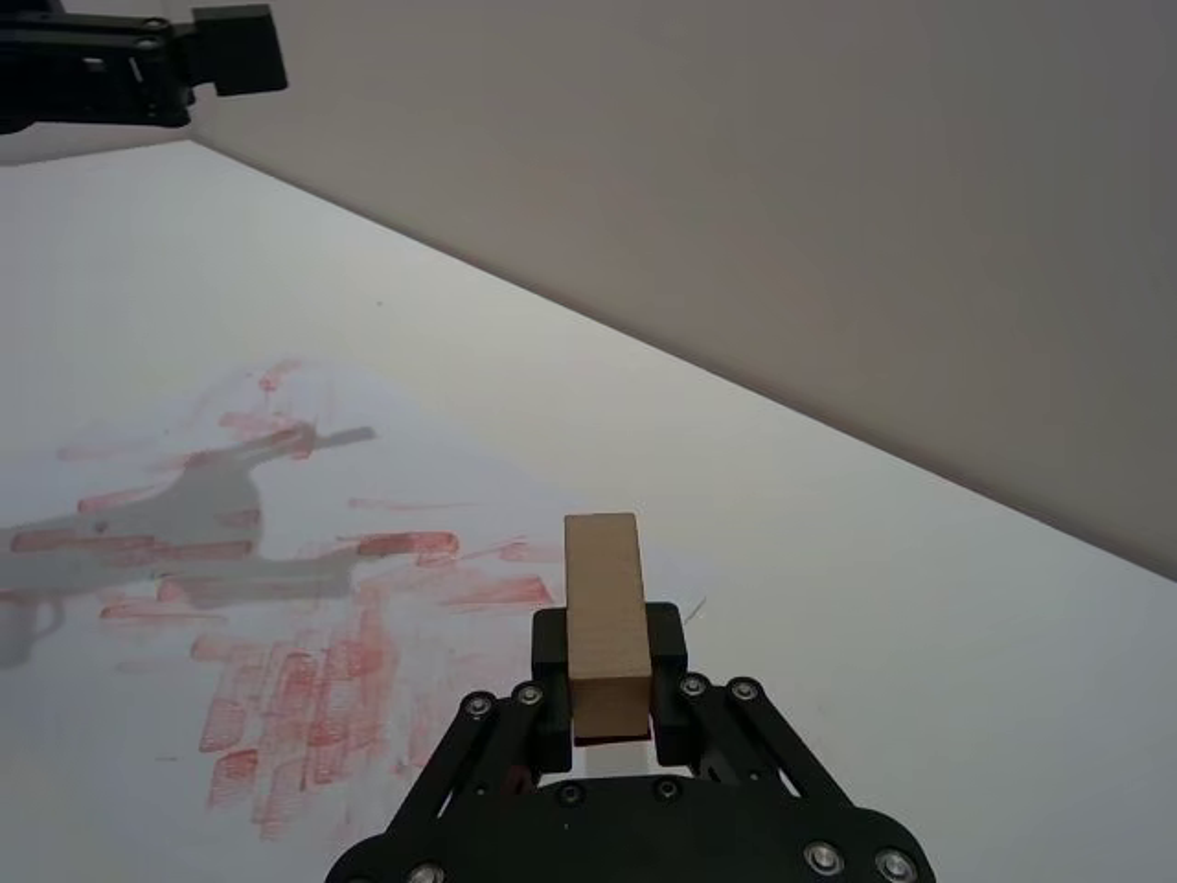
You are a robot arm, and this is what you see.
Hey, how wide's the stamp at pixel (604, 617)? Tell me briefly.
The stamp at pixel (604, 617) is approximately 0.7 in in width.
